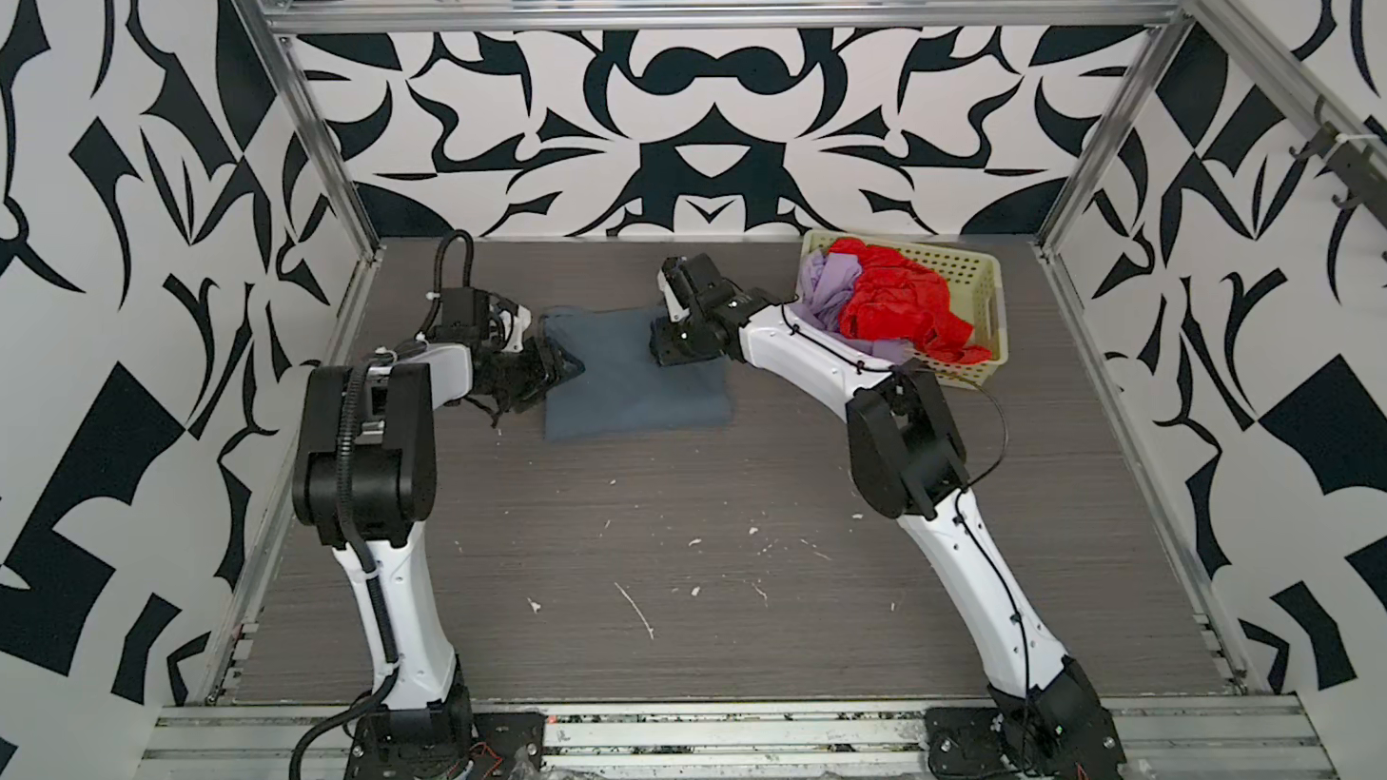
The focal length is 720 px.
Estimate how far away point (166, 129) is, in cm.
79.7
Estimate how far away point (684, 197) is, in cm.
122.3
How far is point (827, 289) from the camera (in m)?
1.069
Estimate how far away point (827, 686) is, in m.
0.800
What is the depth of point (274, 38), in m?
0.963
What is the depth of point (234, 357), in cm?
93.0
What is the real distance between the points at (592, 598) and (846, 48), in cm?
80.6
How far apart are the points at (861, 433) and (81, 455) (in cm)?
72.2
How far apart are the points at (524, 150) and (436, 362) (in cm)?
55.0
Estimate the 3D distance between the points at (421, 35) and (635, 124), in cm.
32.4
